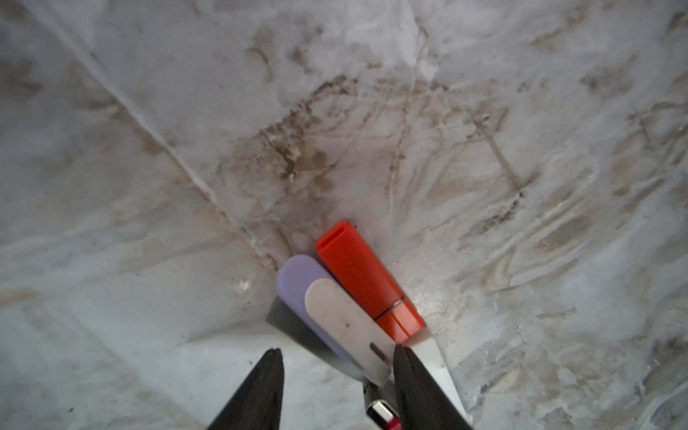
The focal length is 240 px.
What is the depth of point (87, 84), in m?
0.082
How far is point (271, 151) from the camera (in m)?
0.090
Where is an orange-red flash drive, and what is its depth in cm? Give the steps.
Pixel: (345, 253)
Edge pixels: (328, 231), (409, 336)
Span in pixels = sqrt((409 - 328)^2 + (336 - 231)^2) = 133 px
Physical span: about 5.5 cm
Distance from the camera = focal length * physical span / span in pixels = 240 * 5.5 / 133 = 9.9 cm
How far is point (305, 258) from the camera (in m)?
0.092
